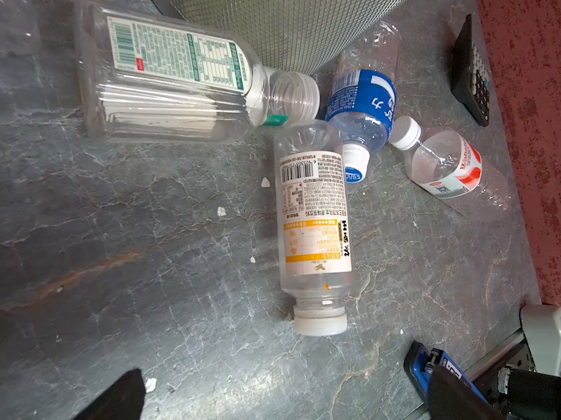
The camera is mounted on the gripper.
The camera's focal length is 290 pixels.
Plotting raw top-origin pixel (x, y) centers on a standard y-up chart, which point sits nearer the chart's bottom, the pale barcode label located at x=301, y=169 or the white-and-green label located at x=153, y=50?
the white-and-green label
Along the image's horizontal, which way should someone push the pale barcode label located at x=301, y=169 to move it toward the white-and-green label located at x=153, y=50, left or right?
left
